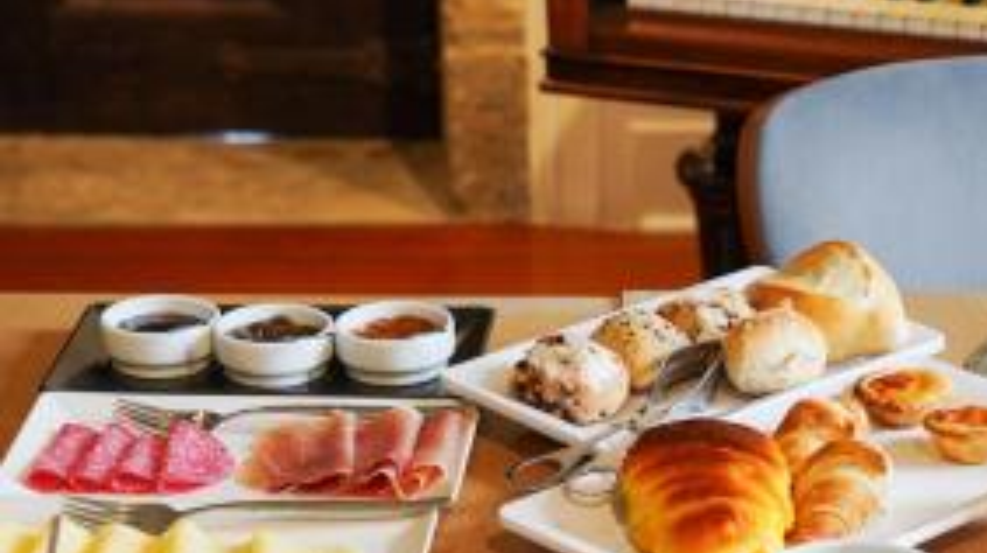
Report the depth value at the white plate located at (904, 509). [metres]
The white plate located at (904, 509) sits about 2.153 metres away.
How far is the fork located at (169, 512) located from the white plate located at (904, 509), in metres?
About 0.387 metres, straight-line.
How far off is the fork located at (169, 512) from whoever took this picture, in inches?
About 83.6 inches from the camera.
